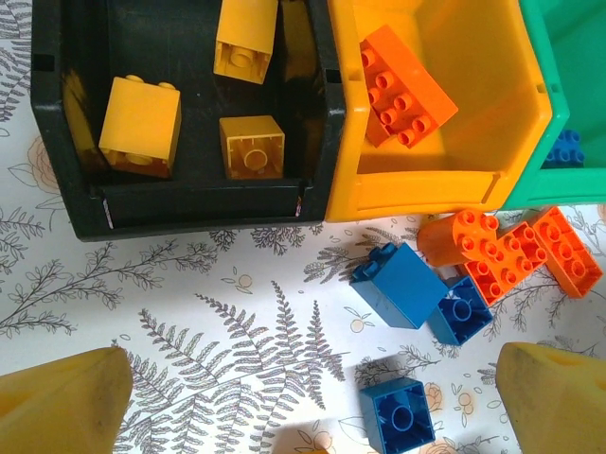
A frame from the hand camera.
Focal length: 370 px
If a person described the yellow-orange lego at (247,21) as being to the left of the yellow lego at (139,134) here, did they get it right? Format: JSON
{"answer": "no"}
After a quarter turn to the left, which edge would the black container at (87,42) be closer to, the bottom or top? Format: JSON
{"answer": "bottom"}
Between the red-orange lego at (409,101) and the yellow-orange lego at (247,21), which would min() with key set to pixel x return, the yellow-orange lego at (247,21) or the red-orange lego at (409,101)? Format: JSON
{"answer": "the yellow-orange lego"}
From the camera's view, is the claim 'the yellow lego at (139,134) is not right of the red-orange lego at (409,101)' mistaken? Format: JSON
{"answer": "no"}
